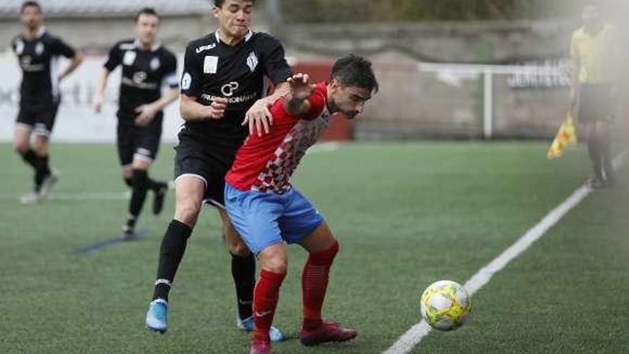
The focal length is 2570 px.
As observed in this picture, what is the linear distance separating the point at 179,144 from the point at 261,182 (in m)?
1.57

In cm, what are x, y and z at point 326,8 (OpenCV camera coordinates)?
(33, -476, 7287)

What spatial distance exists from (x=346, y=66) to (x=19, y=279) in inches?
264

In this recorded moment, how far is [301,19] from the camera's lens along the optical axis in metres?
73.2

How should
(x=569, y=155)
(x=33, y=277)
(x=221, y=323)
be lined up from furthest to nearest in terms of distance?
(x=569, y=155) > (x=33, y=277) > (x=221, y=323)

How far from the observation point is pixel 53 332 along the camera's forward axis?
14883 mm

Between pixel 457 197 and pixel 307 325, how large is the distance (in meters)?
16.7

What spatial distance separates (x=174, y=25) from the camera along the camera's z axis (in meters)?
69.0

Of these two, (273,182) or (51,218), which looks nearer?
(273,182)

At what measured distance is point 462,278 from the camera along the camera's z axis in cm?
1867

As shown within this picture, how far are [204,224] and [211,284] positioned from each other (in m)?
7.86

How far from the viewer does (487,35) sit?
191ft

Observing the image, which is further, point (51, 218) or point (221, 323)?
point (51, 218)

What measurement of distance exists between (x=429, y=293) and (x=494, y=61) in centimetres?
4507

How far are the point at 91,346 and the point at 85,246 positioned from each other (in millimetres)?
8895

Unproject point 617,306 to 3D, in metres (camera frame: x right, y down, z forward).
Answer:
(1.91, 0.81, 16.17)

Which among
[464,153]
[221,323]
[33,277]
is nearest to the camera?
[221,323]

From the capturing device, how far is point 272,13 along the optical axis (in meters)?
63.4

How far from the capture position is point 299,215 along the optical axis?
13.7 m

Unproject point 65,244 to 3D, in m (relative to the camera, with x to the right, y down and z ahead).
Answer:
(-2.25, 0.61, 23.20)

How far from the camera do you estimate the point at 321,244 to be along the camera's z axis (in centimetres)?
1406

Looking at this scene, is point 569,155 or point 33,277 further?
point 569,155

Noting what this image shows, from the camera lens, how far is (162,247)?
13.8 meters
